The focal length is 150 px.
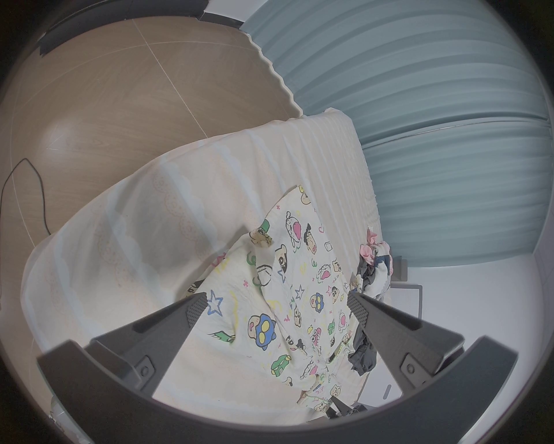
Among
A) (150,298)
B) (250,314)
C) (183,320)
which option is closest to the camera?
(183,320)

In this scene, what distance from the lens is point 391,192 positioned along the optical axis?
1220 millimetres

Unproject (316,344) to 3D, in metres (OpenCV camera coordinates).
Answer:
(0.089, 0.271, 0.266)

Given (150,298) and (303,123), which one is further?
(303,123)

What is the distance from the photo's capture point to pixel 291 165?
0.289 meters

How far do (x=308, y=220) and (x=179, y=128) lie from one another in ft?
2.107

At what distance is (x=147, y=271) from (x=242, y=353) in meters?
0.144

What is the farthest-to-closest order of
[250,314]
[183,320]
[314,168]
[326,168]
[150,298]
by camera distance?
[326,168] > [314,168] > [250,314] > [150,298] > [183,320]

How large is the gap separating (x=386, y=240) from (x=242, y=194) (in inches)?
79.22

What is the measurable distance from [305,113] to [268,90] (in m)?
0.424

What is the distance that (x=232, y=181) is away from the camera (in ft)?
0.618

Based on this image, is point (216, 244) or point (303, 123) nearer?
point (216, 244)

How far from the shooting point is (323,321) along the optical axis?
29.4 centimetres

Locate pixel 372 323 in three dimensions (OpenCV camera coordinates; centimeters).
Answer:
(5.2, 5.4, 6.2)

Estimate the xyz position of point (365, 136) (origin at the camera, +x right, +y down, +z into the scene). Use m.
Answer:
(0.763, -0.728, 1.064)

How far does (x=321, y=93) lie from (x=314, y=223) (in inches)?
53.40

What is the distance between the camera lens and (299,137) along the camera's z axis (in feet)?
1.098

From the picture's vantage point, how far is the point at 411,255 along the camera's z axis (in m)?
1.532

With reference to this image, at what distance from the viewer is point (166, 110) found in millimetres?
449

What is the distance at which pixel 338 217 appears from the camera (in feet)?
1.403

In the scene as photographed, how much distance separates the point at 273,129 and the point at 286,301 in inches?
12.15

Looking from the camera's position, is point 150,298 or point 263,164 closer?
point 150,298

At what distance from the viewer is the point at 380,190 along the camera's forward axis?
127.4cm
